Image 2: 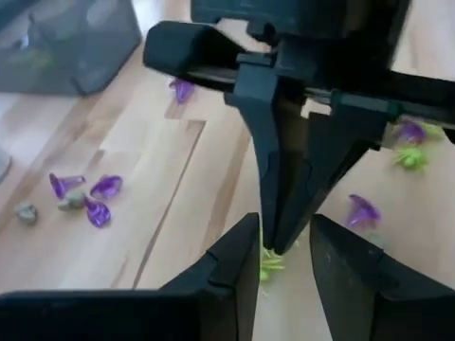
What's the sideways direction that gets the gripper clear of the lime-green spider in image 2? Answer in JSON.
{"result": "left"}
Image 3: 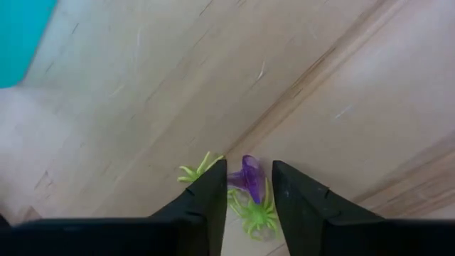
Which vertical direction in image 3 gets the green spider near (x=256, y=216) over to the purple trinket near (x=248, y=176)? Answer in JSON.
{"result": "up"}
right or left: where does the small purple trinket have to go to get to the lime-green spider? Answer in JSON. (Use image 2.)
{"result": "right"}
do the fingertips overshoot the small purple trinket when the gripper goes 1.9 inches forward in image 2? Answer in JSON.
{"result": false}
